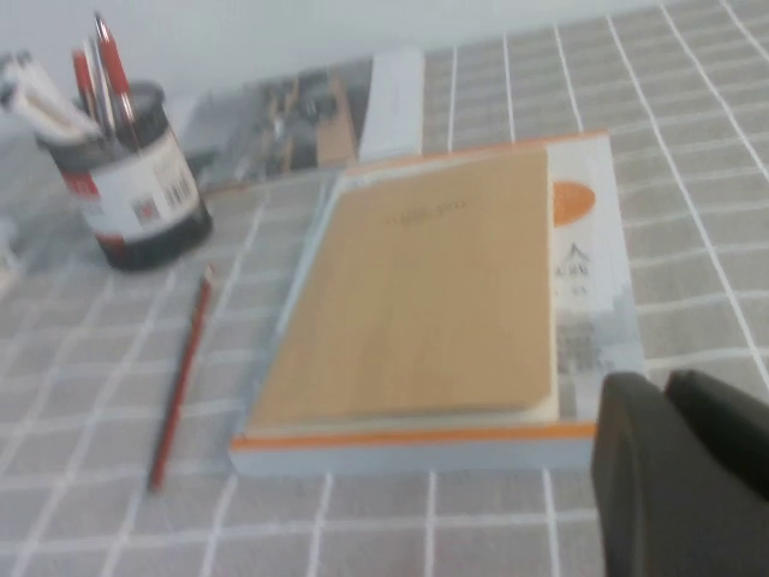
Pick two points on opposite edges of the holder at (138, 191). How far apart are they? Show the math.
Physical size ≈ 7.9 cm
Opposite edges: (81, 212), (181, 155)
Apparent size = √((181 − 81)² + (212 − 155)²) = 115 px
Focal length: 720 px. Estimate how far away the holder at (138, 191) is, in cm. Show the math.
Depth = focal length × physical size / apparent size = 720 × 7.9 / 115 = 49.5 cm
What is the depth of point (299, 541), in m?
0.305
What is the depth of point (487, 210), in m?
0.413
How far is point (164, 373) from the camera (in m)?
0.421
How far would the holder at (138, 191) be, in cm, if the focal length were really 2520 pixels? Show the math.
Depth = focal length × physical size / apparent size = 2520 × 7.9 / 115 = 173.1 cm
